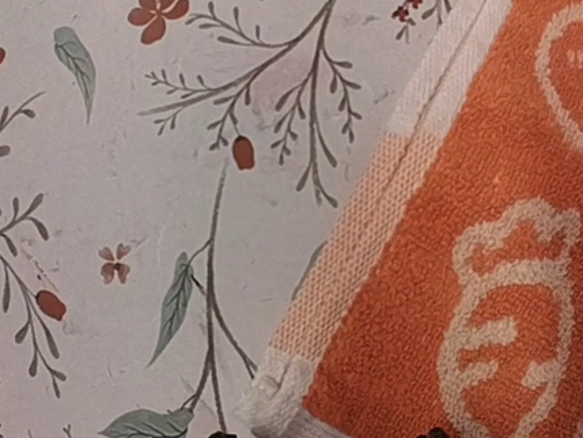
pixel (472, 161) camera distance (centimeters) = 10
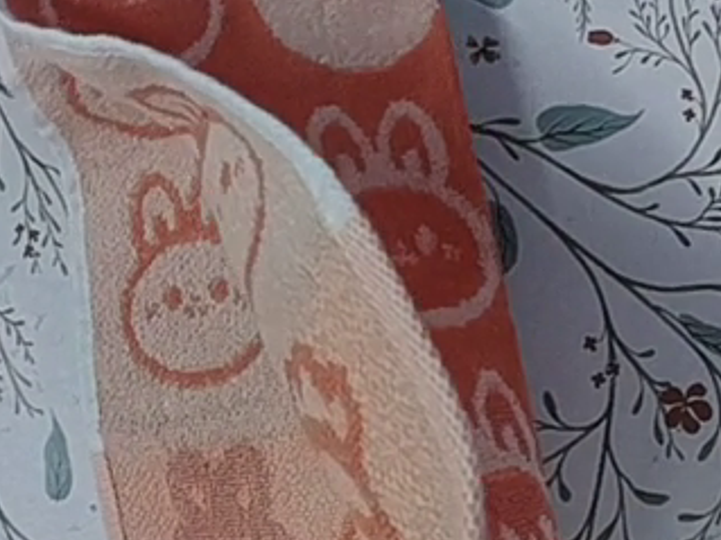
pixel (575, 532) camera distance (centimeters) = 21
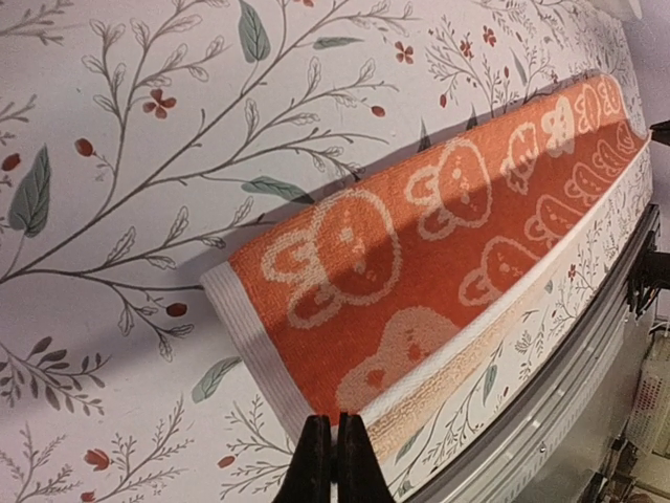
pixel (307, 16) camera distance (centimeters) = 14
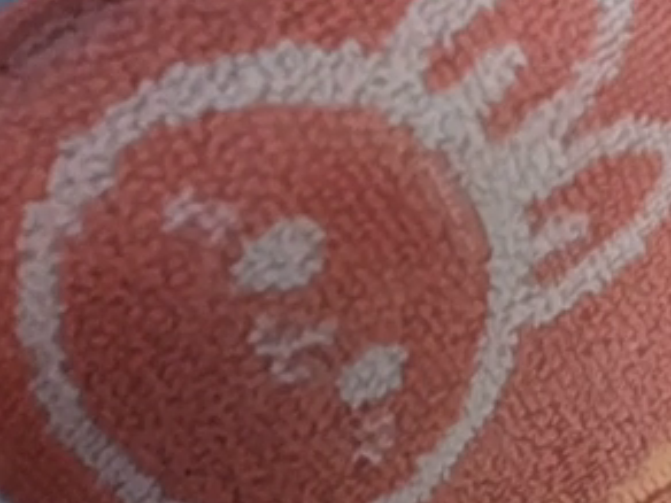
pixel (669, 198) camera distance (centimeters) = 8
